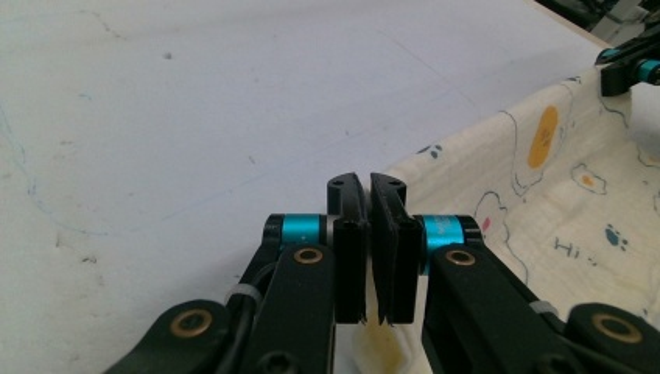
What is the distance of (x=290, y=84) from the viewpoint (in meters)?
0.23

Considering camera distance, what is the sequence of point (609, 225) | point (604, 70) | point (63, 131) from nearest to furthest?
point (63, 131) < point (609, 225) < point (604, 70)

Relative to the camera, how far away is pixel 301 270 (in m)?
0.07

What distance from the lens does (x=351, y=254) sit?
80mm

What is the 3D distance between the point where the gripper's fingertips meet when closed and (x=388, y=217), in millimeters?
30

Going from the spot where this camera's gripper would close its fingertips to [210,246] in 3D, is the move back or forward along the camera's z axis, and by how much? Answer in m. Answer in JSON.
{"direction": "forward", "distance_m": 0.033}

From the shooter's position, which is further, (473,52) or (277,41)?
(473,52)

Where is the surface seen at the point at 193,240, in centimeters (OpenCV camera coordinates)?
(-5.9, 2.3, 14.6)

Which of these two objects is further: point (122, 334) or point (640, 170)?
point (640, 170)

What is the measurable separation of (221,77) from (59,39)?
0.318 feet

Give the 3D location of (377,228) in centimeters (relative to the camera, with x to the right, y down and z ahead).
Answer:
(1.3, 1.1, 9.2)

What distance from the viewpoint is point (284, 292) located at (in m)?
0.06

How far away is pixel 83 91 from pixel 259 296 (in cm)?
18.2

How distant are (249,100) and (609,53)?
0.28 metres

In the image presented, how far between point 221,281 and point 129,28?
0.635 ft

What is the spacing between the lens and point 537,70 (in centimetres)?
35.1

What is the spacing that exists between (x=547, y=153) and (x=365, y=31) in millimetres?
185

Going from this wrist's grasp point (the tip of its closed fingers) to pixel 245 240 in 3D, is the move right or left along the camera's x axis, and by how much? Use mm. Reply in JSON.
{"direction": "left", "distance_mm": 48}

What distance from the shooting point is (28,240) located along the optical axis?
0.427ft

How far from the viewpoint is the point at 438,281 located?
0.227ft

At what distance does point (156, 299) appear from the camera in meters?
0.13

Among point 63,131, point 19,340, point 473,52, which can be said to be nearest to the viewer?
point 19,340

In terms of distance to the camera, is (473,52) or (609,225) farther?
(473,52)

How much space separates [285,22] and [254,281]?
0.27 meters

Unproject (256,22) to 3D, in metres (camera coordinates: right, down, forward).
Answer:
(-0.060, -0.133, 0.272)

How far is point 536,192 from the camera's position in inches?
8.68

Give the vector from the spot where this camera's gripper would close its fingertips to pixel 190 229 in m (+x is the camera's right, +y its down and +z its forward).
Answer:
(-0.071, 0.011, 0.036)
